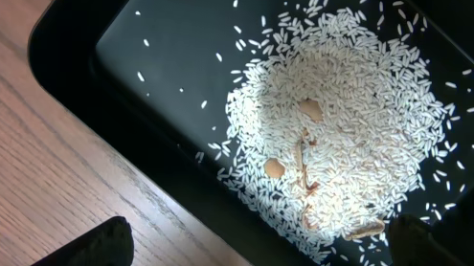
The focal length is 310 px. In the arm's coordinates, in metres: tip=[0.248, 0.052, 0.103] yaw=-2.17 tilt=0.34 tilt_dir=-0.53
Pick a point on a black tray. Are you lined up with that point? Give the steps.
Black tray: pixel (147, 118)
Going straight down, the gripper lands at: (260, 153)
Error right in the picture ≈ -0.075 m
Error up in the picture ≈ 0.021 m
Picture right, in the arm's axes = (cos(yaw), sin(yaw)) = (cos(-2.17), sin(-2.17)) = (-0.564, -0.826)
Picture up, in the arm's axes = (-sin(yaw), cos(yaw)) = (0.826, -0.564)
Move = error right * picture right + error up * picture up = -0.075 * (-0.564, -0.826) + 0.021 * (0.826, -0.564) = (0.060, 0.050) m
Goal = tip + move = (0.248, 0.052) + (0.060, 0.050) = (0.308, 0.102) m
Distance to move = sqrt(0.060^2 + 0.050^2) = 0.078 m
Lined up (within 0.02 m)? 0.078 >= 0.02, so no
